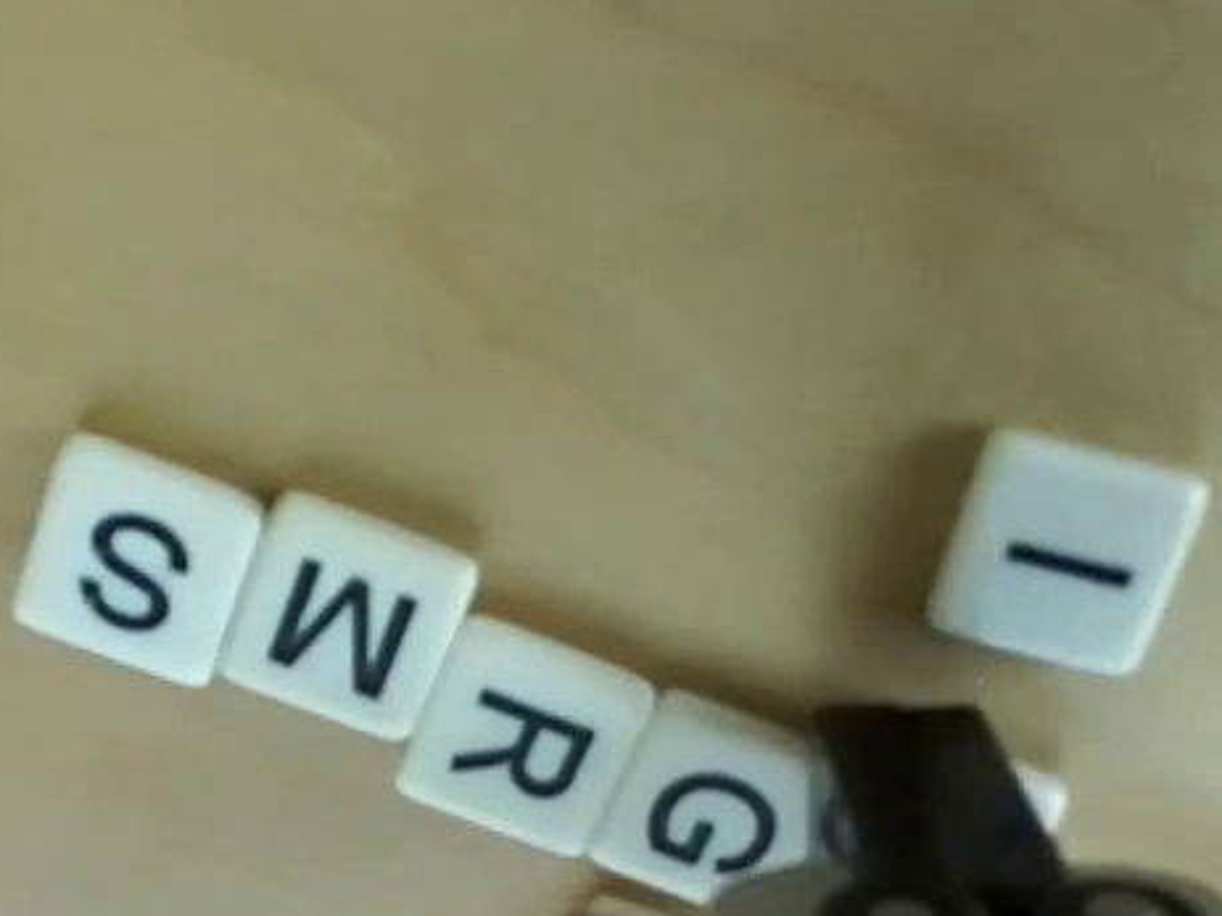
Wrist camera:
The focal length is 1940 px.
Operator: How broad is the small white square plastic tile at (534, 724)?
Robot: It's about 2 cm across.
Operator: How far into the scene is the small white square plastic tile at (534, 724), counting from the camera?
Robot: Depth: 17 cm.
